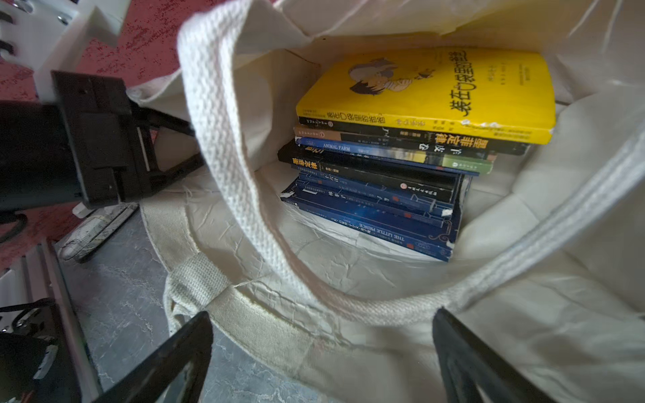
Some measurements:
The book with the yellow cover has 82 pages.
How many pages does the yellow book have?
The yellow book has 82 pages.
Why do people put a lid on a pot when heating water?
A lid keeps the heat in, so the water boils faster.
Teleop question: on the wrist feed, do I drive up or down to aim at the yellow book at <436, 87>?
Up
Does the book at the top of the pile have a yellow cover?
Yes, the top book has a yellow cover.
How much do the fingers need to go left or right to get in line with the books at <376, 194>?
Right 6.1 centimeters
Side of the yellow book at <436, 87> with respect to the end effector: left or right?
Right
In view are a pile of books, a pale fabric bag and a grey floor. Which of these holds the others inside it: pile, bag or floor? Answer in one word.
Bag
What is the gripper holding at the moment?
The gripper is not holding anything.
